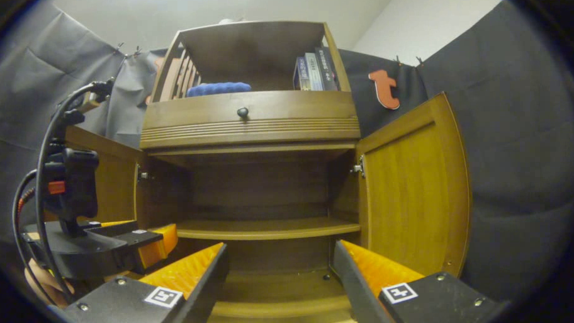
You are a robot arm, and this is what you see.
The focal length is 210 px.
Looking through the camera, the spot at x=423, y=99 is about 42.0 in away.
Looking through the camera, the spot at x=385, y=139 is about 14.3 in away.
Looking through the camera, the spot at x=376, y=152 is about 16.0 in away.
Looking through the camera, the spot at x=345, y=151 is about 21.2 in away.
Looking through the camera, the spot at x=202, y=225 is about 22.8 in away.
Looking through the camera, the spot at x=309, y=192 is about 33.1 in away.
